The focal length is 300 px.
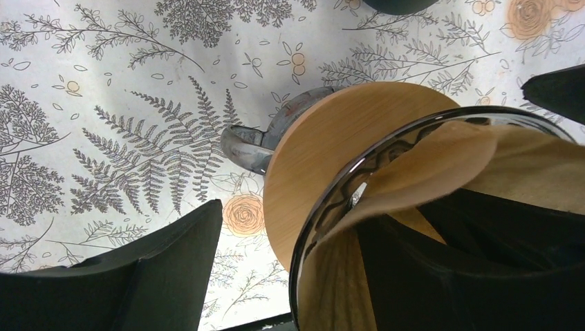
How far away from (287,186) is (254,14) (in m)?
0.142

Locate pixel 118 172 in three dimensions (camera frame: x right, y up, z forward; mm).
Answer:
(-136, -5, 231)

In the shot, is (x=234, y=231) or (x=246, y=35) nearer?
(x=246, y=35)

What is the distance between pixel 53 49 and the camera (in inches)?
7.98

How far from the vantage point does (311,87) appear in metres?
0.234

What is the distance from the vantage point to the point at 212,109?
228 mm

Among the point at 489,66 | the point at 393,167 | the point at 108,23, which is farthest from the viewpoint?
the point at 489,66

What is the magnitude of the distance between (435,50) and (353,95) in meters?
0.153

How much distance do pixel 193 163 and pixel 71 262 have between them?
0.444 feet

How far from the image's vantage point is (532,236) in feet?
0.259

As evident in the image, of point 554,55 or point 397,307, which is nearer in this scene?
point 397,307

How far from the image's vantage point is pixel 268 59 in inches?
8.81

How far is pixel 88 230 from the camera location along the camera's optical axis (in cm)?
24.0

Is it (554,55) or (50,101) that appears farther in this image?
(554,55)

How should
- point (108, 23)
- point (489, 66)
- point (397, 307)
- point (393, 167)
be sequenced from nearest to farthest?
point (397, 307) → point (393, 167) → point (108, 23) → point (489, 66)

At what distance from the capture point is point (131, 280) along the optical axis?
2.63 inches

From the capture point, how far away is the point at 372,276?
0.119 metres

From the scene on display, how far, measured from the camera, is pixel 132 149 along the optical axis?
0.228 m

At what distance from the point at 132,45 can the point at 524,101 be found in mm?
326

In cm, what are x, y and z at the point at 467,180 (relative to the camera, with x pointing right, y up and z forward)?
(5.8, -0.5, 9.8)

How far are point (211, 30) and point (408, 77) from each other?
0.518 ft

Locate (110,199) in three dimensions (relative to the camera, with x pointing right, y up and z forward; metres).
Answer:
(-0.145, -0.027, 0.236)

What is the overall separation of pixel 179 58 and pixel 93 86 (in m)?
0.065
